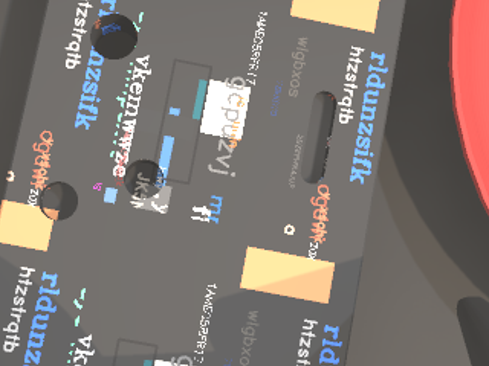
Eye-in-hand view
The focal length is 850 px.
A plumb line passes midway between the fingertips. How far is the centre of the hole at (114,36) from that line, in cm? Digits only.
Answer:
5.7
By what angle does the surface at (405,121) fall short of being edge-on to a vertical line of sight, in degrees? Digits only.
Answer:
90
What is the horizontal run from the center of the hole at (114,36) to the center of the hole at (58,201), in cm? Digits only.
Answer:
3.7
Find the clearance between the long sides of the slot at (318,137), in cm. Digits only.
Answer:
0.5
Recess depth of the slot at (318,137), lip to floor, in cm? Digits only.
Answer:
0.3
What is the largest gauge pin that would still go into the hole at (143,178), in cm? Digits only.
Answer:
0.8
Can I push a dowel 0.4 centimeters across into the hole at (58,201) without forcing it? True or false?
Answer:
true
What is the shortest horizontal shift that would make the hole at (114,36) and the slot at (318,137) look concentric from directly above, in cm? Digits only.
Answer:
4.9
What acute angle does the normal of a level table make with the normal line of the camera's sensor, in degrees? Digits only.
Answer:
7
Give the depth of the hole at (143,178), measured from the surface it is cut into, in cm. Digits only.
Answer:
0.9
